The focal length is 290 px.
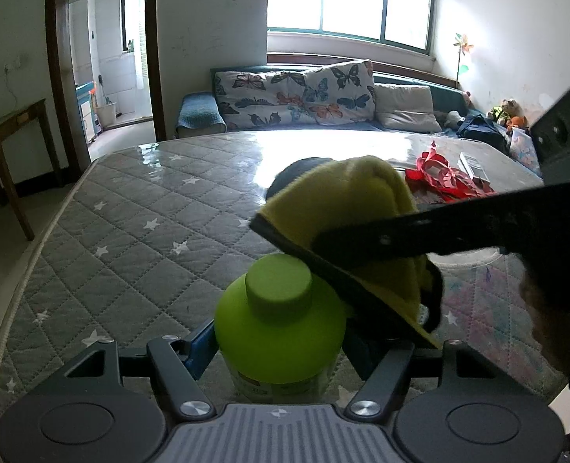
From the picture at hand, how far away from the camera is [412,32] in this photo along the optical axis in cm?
251.7

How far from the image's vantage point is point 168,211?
375mm

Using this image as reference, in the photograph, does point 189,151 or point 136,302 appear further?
point 189,151

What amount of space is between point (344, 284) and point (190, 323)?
162 mm

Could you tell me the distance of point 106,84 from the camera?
318.3cm

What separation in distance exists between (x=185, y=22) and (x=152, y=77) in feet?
1.502

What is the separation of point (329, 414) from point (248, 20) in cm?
220.0

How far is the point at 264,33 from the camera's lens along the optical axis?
1722 mm

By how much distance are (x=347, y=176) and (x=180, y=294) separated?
0.637ft

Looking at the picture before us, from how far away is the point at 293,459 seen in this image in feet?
0.139

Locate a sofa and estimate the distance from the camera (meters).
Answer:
(298, 95), 1.783 meters

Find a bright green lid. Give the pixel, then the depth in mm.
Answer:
[279, 283], 110 mm

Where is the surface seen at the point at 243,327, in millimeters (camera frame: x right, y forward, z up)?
(-16, 111, -38)

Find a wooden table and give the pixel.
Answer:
(4, 135)

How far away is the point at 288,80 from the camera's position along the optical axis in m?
1.747

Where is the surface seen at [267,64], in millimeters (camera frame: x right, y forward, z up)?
(-122, 1934, 1256)

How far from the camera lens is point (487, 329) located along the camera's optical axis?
0.233 meters

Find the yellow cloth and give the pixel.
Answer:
(342,201)

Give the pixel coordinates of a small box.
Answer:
(472, 166)

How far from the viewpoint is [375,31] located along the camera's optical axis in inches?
97.75

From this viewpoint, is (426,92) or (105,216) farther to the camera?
(426,92)

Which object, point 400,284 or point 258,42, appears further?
point 258,42
